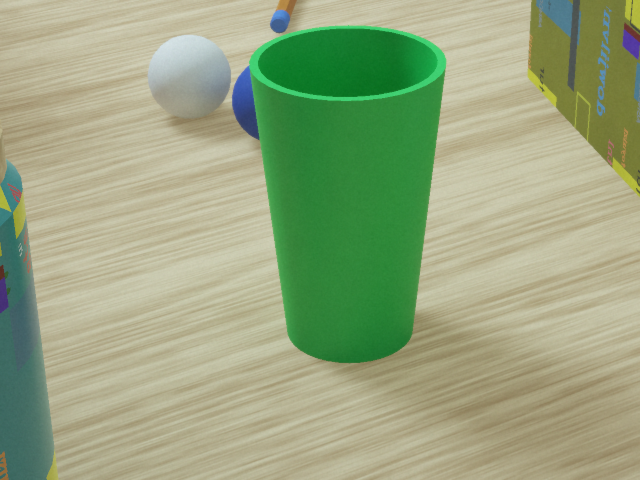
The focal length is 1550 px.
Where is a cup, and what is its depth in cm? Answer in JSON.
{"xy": [348, 180], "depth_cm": 51.4}
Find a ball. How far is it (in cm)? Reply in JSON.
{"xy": [189, 76], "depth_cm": 72.2}
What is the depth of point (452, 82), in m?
0.78
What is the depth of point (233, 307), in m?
0.59
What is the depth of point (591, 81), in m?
0.70
